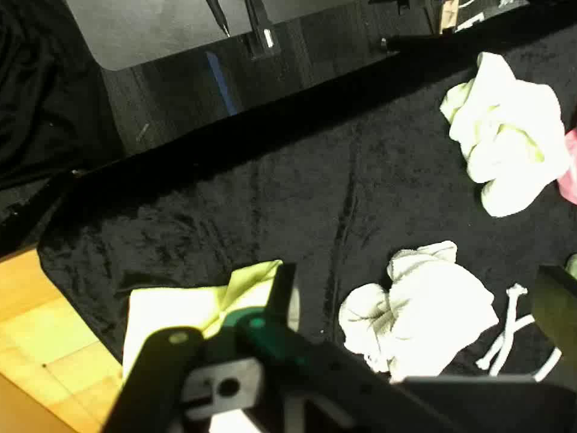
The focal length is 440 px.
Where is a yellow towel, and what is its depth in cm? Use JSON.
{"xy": [166, 307], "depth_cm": 56.2}
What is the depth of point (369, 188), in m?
0.59
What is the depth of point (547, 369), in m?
0.84
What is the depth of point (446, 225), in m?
0.65
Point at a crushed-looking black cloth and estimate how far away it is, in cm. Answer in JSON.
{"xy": [353, 190], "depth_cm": 59.0}
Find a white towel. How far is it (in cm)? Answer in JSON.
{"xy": [409, 326], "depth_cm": 55.8}
